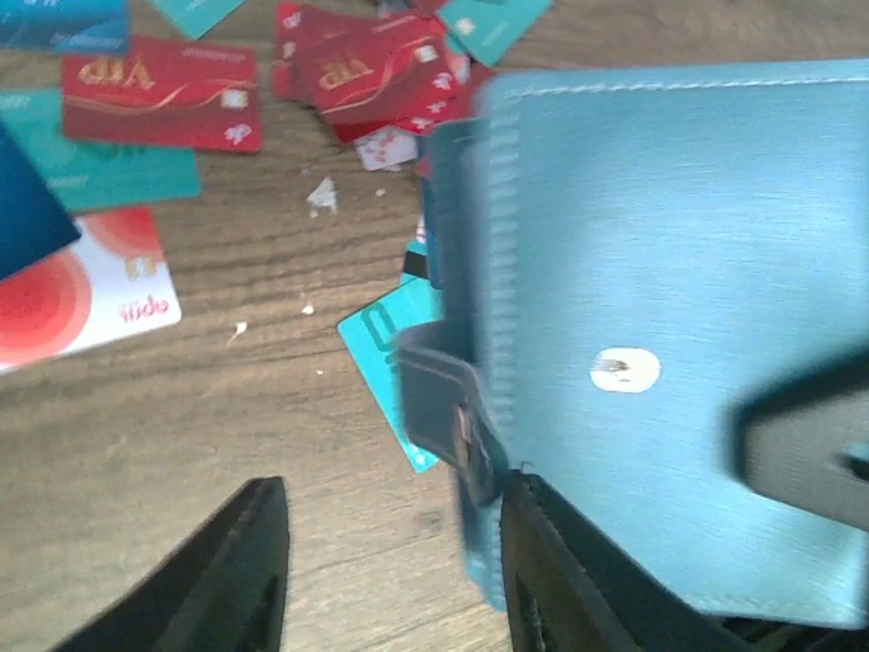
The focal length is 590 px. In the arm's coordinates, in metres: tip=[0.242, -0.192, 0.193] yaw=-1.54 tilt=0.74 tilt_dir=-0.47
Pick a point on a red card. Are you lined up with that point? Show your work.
Red card: pixel (172, 92)
Spot straight below the gripper: (231, 450)
Error right in the image ≈ -0.034 m
Error up in the image ≈ 0.163 m
Image right, in the arm's axes = (cos(yaw), sin(yaw)) = (cos(-1.54), sin(-1.54)) = (0.031, -1.000)
Image up, in the arm's axes = (-sin(yaw), cos(yaw)) = (1.000, 0.031)
Move = error right * image right + error up * image up = -0.034 * (0.031, -1.000) + 0.163 * (1.000, 0.031) = (0.162, 0.039) m
Goal = tip + move = (0.242, -0.192) + (0.162, 0.039) = (0.404, -0.153) m
Distance to move = sqrt(0.162^2 + 0.039^2) = 0.167 m
Lined up (within 0.02 m)? 0.167 >= 0.02, so no
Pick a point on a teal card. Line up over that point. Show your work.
Teal card: pixel (89, 175)
Spot straight below the gripper: (231, 450)
Error right in the image ≈ -0.065 m
Error up in the image ≈ 0.117 m
Image right, in the arm's axes = (cos(yaw), sin(yaw)) = (cos(-1.54), sin(-1.54)) = (0.031, -1.000)
Image up, in the arm's axes = (-sin(yaw), cos(yaw)) = (1.000, 0.031)
Move = error right * image right + error up * image up = -0.065 * (0.031, -1.000) + 0.117 * (1.000, 0.031) = (0.115, 0.069) m
Goal = tip + move = (0.242, -0.192) + (0.115, 0.069) = (0.357, -0.123) m
Distance to move = sqrt(0.115^2 + 0.069^2) = 0.134 m
Lined up before the move (within 0.02 m)? 0.134 >= 0.02, so no
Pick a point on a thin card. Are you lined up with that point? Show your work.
Thin card: pixel (103, 290)
Spot straight below the gripper: (231, 450)
Error right in the image ≈ -0.056 m
Error up in the image ≈ 0.068 m
Image right, in the arm's axes = (cos(yaw), sin(yaw)) = (cos(-1.54), sin(-1.54)) = (0.031, -1.000)
Image up, in the arm's axes = (-sin(yaw), cos(yaw)) = (1.000, 0.031)
Move = error right * image right + error up * image up = -0.056 * (0.031, -1.000) + 0.068 * (1.000, 0.031) = (0.066, 0.058) m
Goal = tip + move = (0.242, -0.192) + (0.066, 0.058) = (0.308, -0.134) m
Distance to move = sqrt(0.066^2 + 0.058^2) = 0.088 m
Lined up (within 0.02 m)? 0.088 >= 0.02, so no
